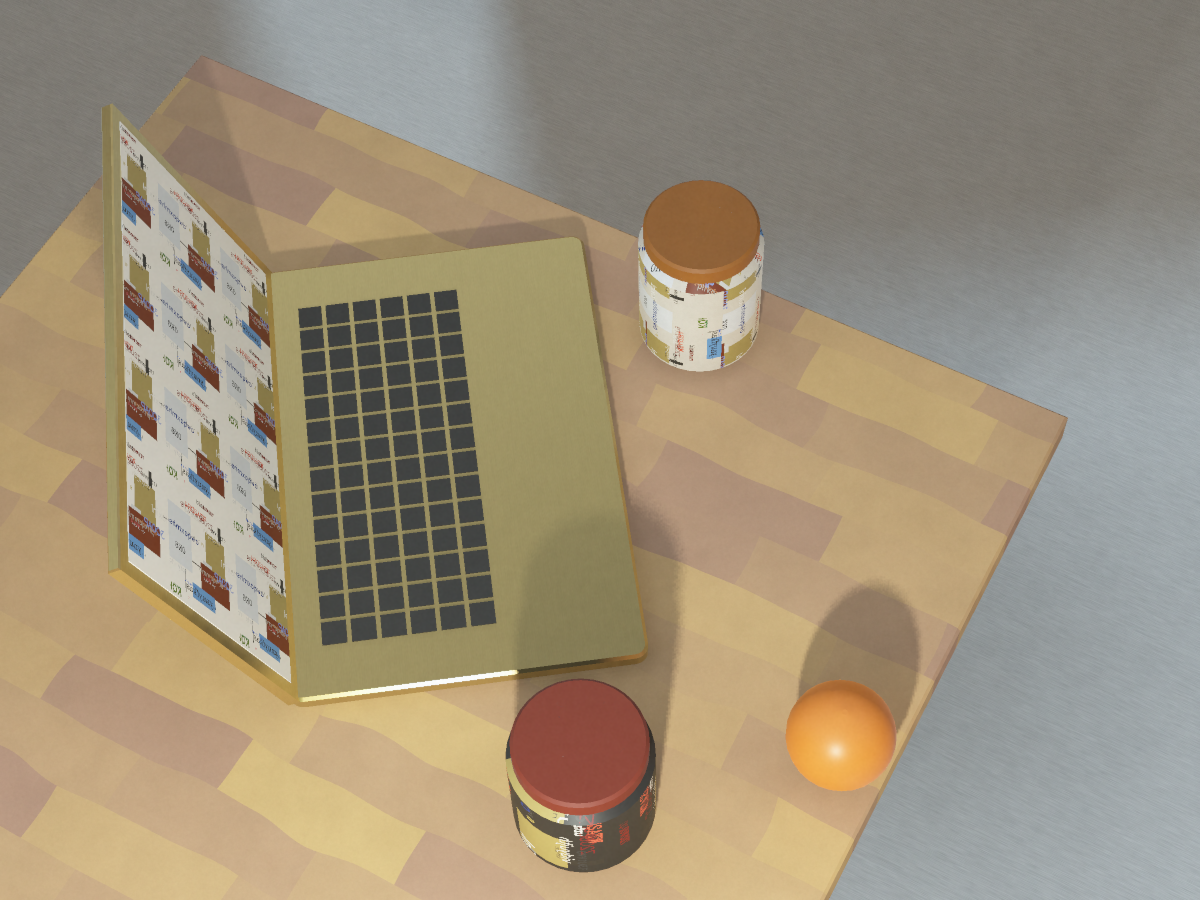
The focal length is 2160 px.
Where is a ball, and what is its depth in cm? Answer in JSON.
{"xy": [841, 735], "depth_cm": 127.0}
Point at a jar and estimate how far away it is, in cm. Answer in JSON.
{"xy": [700, 275], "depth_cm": 138.6}
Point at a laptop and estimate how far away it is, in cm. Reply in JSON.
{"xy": [359, 453], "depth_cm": 144.0}
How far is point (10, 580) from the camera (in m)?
1.41
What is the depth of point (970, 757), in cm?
207.0
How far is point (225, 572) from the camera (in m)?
1.30
